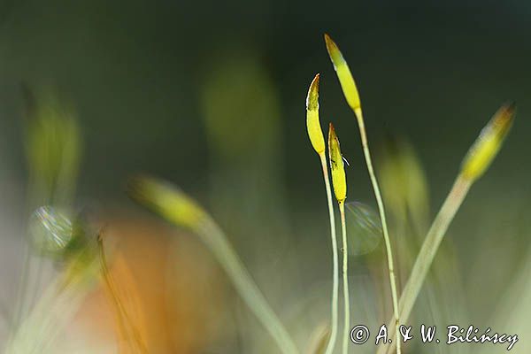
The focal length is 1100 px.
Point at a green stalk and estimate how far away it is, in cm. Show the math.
Location: (357, 109)
Edges: (327, 34), (399, 353)
Span in the image = sqrt((399 - 327)^2 + (353 - 34)^2) = 327 px
True span: about 1.2 cm
Depth = focal length * true span / span in the image = 1100 * 1.2 / 327 = 4.0 cm
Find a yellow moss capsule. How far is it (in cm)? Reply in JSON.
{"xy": [314, 117], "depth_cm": 4.0}
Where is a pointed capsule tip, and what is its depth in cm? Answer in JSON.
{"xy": [313, 94], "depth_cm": 4.1}
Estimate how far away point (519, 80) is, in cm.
4.3
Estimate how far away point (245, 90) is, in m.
0.043
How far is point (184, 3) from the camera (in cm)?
4.4
